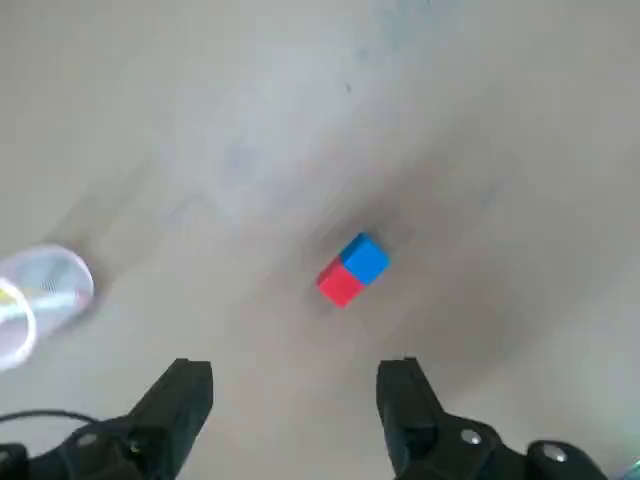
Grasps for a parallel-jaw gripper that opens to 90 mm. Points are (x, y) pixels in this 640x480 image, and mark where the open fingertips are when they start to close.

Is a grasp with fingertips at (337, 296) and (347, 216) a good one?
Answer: No

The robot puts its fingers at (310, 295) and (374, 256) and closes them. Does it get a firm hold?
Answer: No

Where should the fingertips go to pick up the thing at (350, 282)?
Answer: [[322, 294], [392, 254]]

